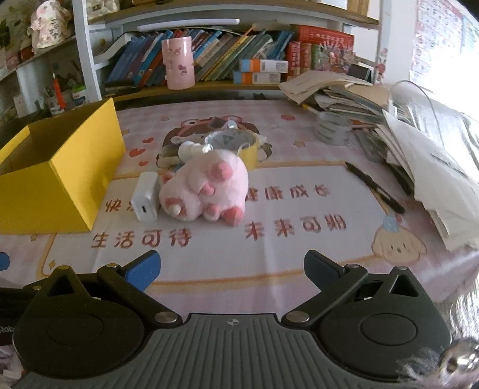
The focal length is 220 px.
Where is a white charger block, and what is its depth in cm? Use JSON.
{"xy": [146, 197], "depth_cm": 24.8}
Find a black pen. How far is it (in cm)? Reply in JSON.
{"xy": [374, 187], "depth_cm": 31.2}
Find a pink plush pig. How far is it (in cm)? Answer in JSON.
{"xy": [206, 185], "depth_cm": 23.6}
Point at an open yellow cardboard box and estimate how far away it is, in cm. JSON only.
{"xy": [57, 176], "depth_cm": 19.1}
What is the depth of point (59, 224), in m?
0.238
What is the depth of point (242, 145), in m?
0.366
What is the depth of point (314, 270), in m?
0.113
